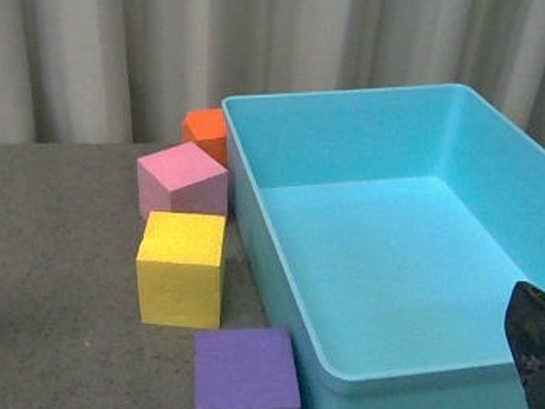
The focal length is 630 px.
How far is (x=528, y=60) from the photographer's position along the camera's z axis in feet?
2.351

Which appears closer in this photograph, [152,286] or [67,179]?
[152,286]

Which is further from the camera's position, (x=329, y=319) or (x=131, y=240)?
(x=131, y=240)

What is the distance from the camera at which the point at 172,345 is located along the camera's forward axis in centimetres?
46.0

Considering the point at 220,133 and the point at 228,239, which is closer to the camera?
the point at 228,239

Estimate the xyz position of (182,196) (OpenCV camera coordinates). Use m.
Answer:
(-0.077, -0.007, 0.528)

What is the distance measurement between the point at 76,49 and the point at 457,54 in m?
0.412

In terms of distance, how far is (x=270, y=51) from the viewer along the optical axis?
0.725 m

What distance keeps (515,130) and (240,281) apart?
0.854ft

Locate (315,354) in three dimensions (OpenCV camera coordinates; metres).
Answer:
(0.021, 0.076, 0.333)

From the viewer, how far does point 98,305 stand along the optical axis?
0.484m

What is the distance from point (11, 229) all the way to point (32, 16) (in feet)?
0.795

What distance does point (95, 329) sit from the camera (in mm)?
464

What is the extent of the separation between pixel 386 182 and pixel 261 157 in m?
0.134

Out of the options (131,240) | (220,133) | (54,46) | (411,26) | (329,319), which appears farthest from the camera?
(411,26)

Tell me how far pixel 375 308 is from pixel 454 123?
23.0 centimetres

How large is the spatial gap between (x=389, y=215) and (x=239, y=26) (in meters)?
0.266

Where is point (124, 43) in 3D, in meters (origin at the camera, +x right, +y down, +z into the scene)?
(-0.161, -0.175, 0.661)

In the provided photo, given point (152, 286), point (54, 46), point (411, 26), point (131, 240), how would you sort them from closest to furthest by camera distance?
point (152, 286) < point (131, 240) < point (54, 46) < point (411, 26)

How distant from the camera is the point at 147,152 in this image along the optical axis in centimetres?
68.4

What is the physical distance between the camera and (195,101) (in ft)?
2.354

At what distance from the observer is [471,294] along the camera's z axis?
1.736 ft

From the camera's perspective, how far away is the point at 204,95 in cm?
70.4
